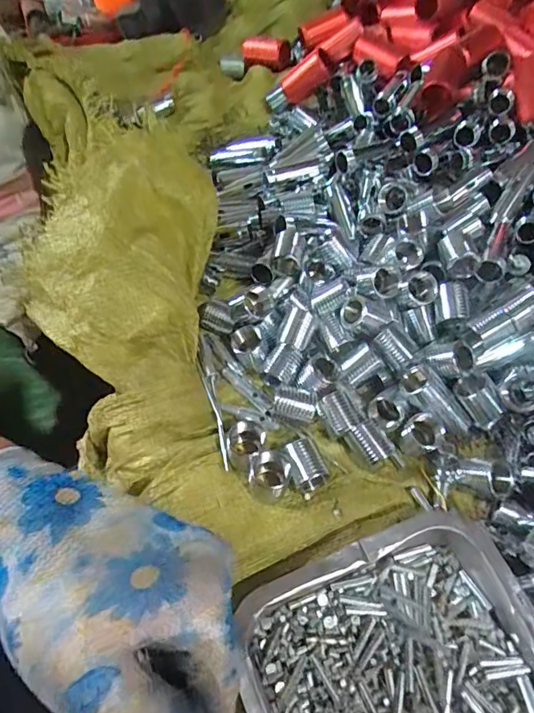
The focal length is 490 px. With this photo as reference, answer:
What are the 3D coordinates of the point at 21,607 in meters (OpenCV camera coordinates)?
(-0.087, 0.089, 0.171)

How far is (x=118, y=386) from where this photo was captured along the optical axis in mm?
384

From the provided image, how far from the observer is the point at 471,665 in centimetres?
29.8

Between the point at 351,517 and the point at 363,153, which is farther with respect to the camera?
the point at 363,153

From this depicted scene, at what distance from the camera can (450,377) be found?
0.401m

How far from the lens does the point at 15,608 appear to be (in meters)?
0.172

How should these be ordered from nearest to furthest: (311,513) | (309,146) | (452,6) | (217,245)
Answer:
(311,513) < (217,245) < (309,146) < (452,6)

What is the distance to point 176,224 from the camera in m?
0.428

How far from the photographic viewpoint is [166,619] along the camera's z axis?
6.84 inches

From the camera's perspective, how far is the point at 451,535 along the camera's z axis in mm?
338

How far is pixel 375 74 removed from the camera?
58.6cm

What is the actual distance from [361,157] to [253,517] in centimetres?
37.9

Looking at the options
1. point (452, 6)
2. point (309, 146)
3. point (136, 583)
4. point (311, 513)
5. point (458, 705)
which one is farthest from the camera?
point (452, 6)

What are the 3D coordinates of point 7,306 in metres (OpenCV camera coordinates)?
(-0.359, -0.069, 0.671)

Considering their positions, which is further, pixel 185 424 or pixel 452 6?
pixel 452 6

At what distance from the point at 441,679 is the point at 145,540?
0.720ft

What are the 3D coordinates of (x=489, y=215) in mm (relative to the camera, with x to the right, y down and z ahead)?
(217, -138, 473)

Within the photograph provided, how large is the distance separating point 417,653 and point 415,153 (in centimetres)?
44.9

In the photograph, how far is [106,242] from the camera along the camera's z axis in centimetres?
37.9

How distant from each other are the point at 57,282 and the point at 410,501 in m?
0.326

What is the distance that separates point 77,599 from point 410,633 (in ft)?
0.738

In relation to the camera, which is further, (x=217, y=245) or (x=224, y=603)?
(x=217, y=245)

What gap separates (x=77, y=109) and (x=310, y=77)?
29.2 cm
